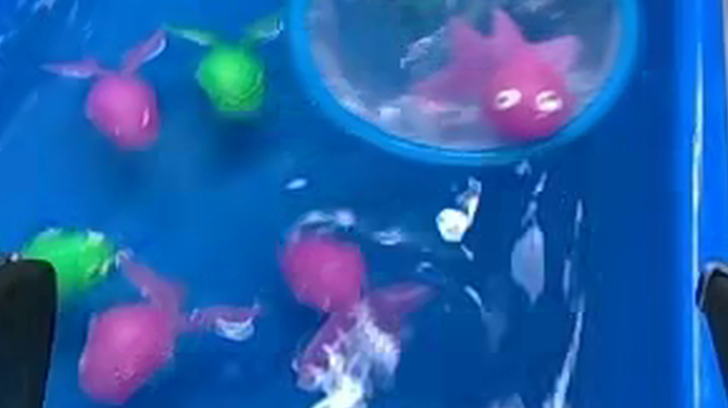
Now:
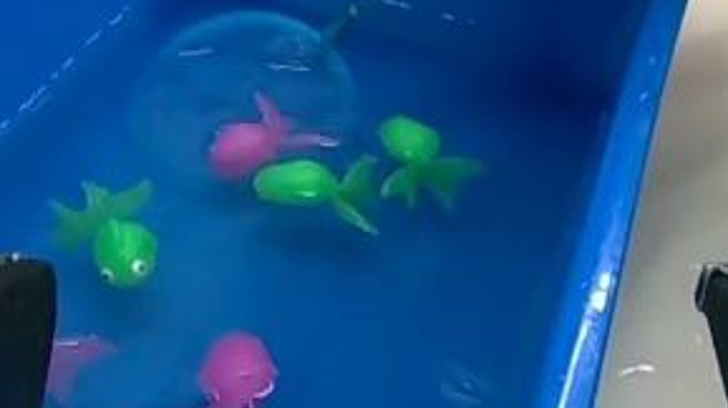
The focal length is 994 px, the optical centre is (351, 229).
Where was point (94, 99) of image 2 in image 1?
out of view
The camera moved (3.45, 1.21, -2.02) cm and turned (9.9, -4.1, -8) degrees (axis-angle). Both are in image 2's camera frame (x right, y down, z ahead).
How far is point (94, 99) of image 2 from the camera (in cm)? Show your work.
In image 1: out of view, so can't triangulate
Estimated depth ≈ 31.9 cm
